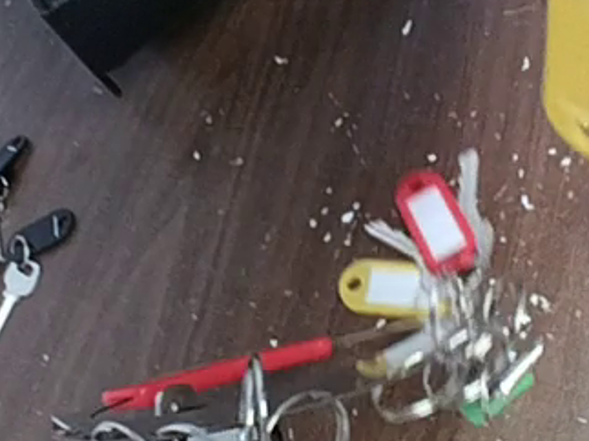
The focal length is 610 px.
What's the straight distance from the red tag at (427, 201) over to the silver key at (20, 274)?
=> 8.7 inches.
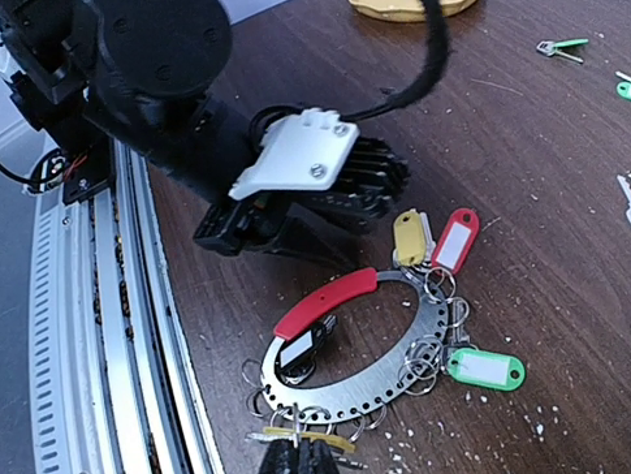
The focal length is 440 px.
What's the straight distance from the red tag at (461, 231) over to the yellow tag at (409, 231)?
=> 1.5 inches.
